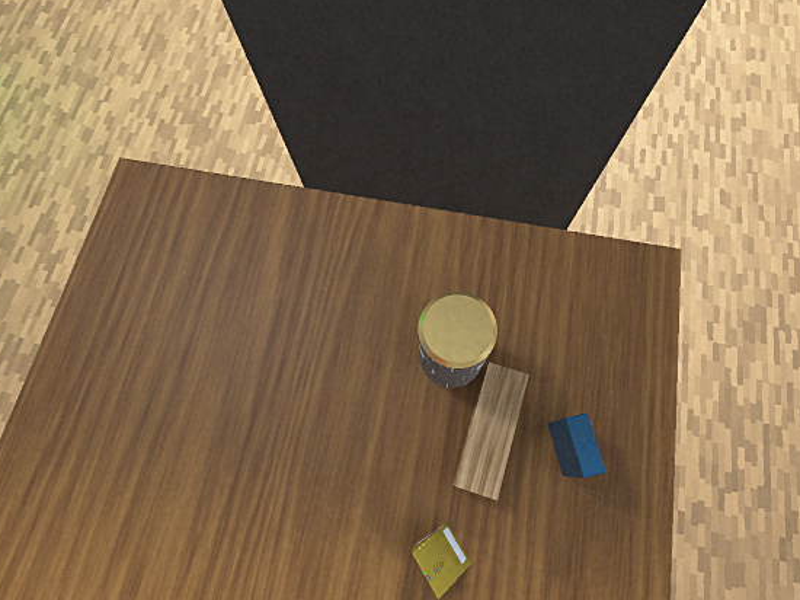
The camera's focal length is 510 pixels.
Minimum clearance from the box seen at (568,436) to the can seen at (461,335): 8.5 centimetres
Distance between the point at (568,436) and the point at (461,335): 13.8 centimetres
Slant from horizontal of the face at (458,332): 0 deg
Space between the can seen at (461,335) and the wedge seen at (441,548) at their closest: 12.7 centimetres
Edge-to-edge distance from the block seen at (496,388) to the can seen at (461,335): 0.5 centimetres
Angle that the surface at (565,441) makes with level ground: 89 deg
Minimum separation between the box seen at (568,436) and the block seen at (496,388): 3.4 centimetres
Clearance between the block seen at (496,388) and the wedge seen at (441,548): 3.4 centimetres
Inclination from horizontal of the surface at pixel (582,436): 0 deg
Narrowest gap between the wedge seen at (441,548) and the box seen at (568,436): 11.8 centimetres
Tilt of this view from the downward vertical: 18 deg
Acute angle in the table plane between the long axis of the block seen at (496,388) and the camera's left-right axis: 72 deg
